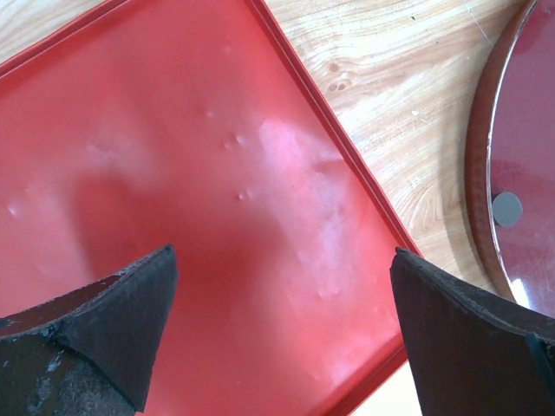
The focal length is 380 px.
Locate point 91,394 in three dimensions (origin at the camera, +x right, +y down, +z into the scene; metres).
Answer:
(-0.042, 0.042, 0.084)

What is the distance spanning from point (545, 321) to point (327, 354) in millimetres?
158

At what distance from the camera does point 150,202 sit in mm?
187

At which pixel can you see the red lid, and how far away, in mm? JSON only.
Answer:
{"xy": [173, 173], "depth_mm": 189}

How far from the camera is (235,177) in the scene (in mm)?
198

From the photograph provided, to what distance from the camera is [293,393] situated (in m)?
0.217

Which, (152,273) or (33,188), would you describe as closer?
(152,273)

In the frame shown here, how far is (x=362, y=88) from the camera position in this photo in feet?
0.705

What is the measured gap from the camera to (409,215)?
23.0cm

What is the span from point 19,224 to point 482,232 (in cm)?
25.5

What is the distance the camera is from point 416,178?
9.05 inches

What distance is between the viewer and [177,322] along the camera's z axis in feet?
0.641

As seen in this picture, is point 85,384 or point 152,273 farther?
point 152,273

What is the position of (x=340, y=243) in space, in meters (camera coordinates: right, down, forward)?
(0.037, 0.021, 0.218)

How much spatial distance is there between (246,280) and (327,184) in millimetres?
70

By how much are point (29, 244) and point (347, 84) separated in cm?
18.1

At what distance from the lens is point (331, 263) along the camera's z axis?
21.7cm

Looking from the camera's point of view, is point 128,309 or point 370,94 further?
point 370,94
